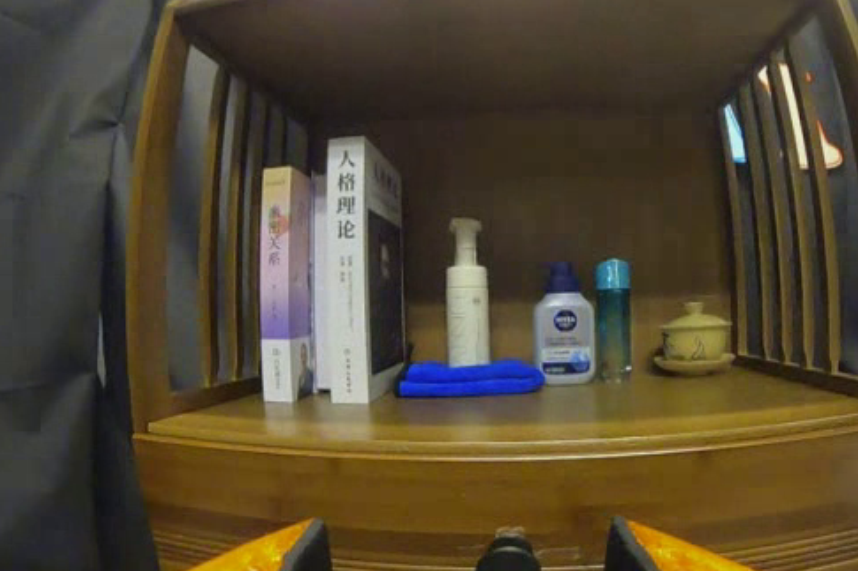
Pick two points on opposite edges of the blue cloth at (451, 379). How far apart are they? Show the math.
True size ≈ 12.9 cm
Edge pixels: (400, 379), (542, 379)
Size in the image = 542 - 400 = 142 px
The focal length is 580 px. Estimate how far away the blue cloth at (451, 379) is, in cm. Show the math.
Depth = focal length * true size / size in the image = 580 * 12.9 / 142 = 52.7 cm
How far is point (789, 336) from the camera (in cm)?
50.9
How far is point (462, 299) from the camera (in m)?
0.584
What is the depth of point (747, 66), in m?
0.531
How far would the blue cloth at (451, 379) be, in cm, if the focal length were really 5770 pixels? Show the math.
Depth = focal length * true size / size in the image = 5770 * 12.9 / 142 = 524.2 cm
